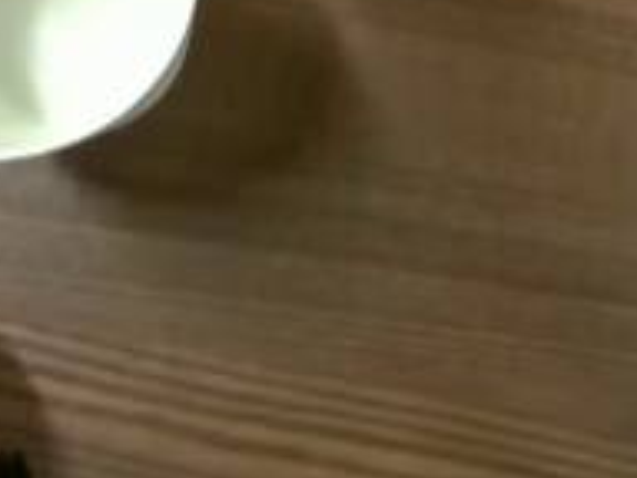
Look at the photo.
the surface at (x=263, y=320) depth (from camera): 30.4 cm
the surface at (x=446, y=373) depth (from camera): 30.5 cm
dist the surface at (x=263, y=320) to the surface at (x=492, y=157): 7.6 cm
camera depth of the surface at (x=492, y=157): 30.2 cm
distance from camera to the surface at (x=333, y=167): 30.3 cm
